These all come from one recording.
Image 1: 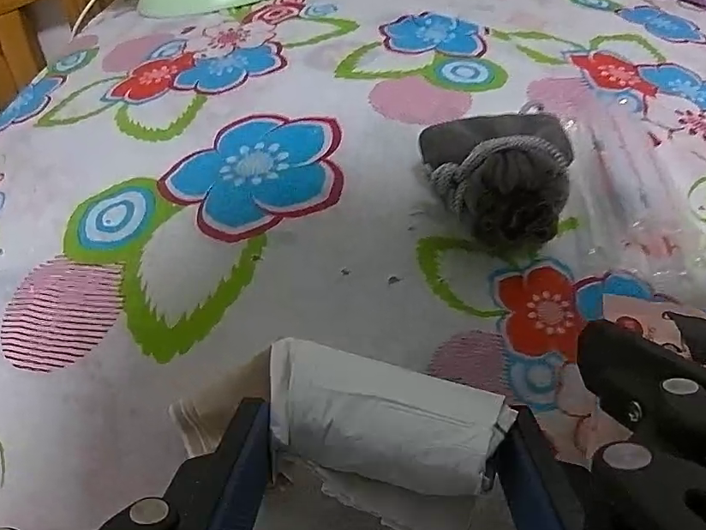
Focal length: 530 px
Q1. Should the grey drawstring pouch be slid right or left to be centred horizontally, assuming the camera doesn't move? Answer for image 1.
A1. left

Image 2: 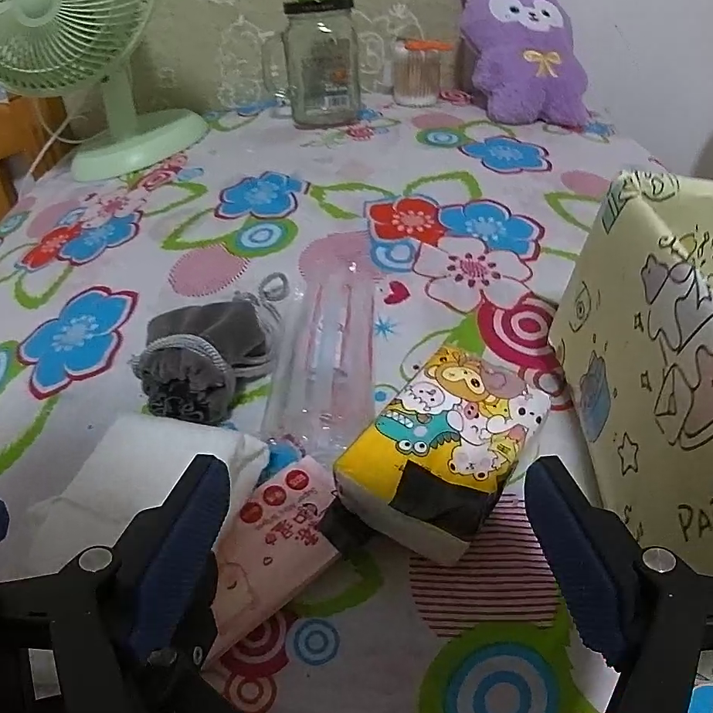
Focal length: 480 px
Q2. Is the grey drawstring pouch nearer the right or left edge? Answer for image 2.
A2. left

